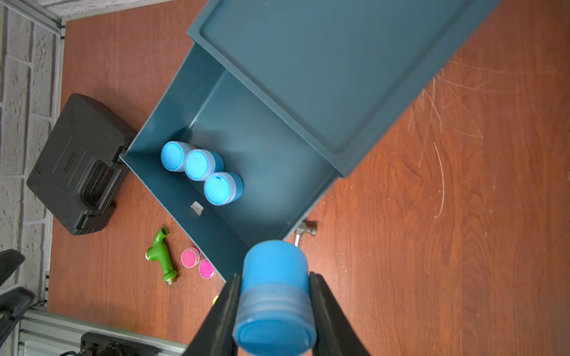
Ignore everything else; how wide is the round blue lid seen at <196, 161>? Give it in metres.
0.026 metres
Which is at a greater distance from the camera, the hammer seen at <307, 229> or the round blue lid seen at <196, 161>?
the hammer
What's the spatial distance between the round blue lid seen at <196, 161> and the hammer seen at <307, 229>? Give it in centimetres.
22.0 centimetres
